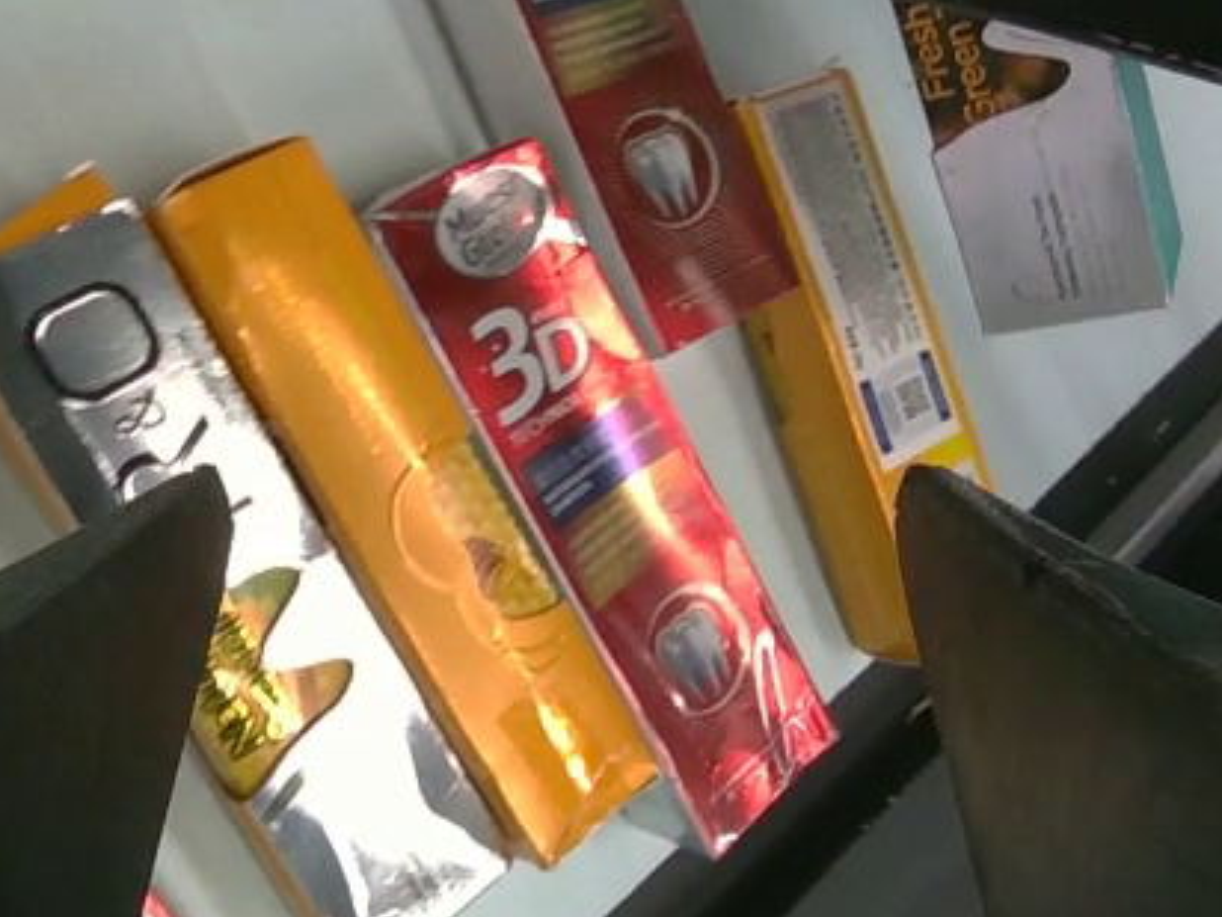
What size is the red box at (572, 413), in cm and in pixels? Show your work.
True span ≈ 19.5 cm
Edge pixels: (447, 172), (773, 799)
Span in pixels = √((773 − 447)² + (799 − 172)²) = 707 px
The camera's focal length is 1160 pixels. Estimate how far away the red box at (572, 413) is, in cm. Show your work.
Distance = focal length × true span ÷ span in pixels = 1160 × 19.5 ÷ 707 = 32.0 cm
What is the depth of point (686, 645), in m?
0.321
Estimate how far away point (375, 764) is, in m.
0.272
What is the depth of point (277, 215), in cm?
26.9
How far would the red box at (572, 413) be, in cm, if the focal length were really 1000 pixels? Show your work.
Distance = focal length × true span ÷ span in pixels = 1000 × 19.5 ÷ 707 = 27.6 cm
